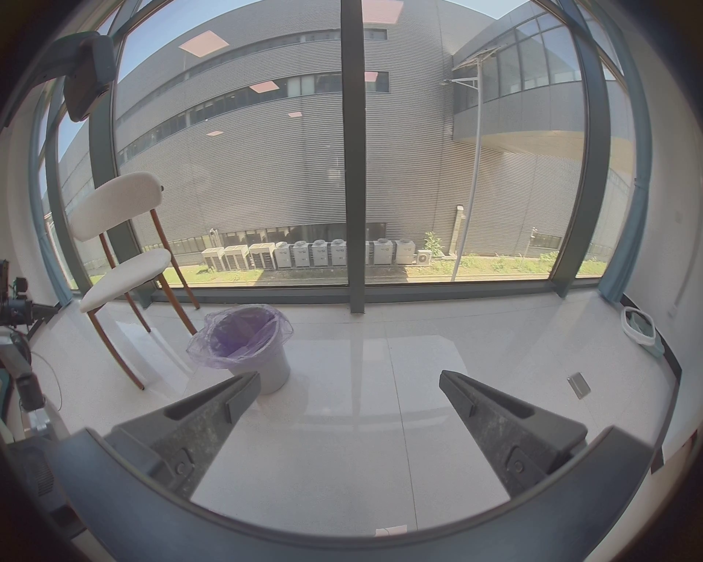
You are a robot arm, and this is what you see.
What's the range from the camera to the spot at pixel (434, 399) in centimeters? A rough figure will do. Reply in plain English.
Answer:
About 53 cm.
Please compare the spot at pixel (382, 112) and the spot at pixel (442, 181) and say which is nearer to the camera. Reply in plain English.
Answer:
The spot at pixel (382, 112) is closer to the camera.
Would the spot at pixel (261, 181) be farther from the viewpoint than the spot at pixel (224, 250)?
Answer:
no
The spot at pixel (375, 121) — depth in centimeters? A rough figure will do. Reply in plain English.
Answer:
58 cm or so.
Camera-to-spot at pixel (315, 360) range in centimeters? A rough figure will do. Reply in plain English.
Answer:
I'd estimate 68 cm.
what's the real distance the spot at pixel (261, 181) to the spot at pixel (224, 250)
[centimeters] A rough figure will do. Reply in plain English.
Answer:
The distance is about 44 cm.
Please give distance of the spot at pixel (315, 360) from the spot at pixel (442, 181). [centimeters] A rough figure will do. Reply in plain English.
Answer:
roughly 91 cm
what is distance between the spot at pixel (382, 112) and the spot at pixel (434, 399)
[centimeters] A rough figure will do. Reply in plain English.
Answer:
103 cm
